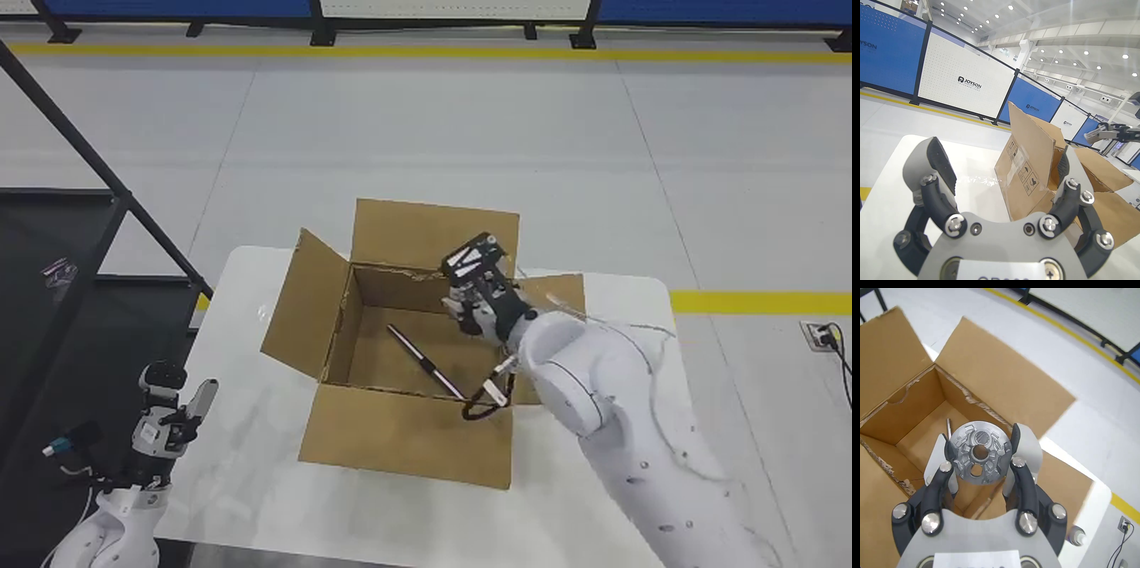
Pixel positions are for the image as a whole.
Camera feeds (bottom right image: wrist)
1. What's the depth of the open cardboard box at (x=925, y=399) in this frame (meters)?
0.350
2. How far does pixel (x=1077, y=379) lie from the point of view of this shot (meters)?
1.462
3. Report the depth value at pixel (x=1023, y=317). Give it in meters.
1.645
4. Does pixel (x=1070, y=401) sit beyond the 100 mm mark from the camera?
yes
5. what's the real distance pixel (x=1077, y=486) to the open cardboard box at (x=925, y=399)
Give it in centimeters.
40.6
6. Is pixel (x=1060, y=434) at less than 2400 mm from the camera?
yes
